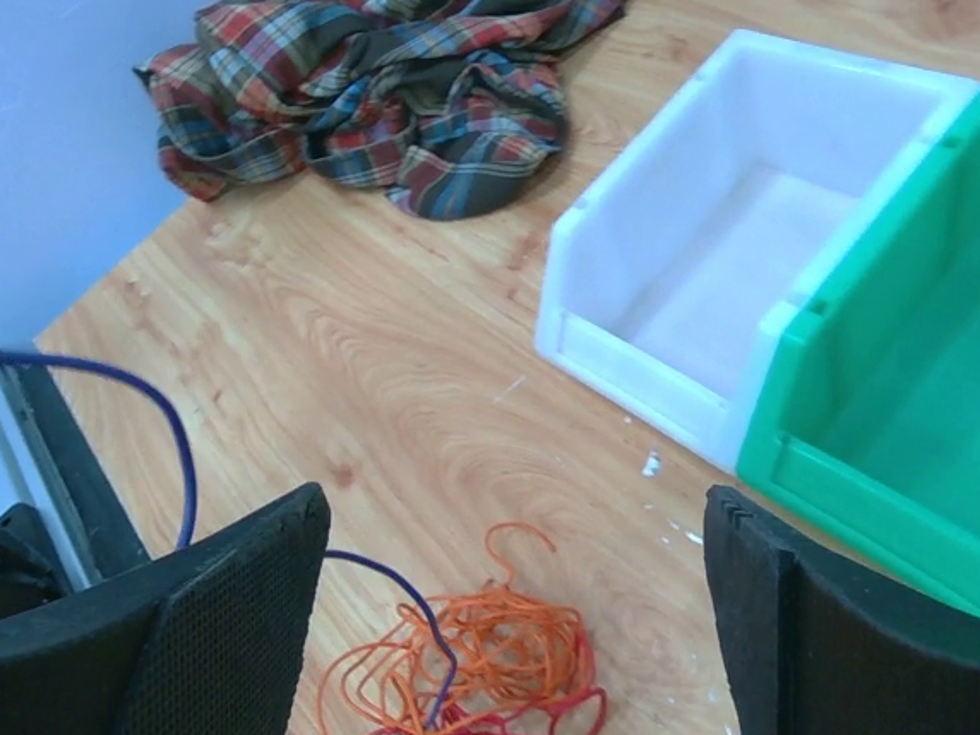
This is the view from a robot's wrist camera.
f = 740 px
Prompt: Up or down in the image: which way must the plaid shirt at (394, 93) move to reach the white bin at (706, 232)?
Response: Down.

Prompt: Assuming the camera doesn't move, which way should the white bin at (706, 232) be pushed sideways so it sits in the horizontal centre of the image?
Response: Left.

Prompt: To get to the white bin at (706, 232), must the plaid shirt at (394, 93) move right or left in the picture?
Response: Right.

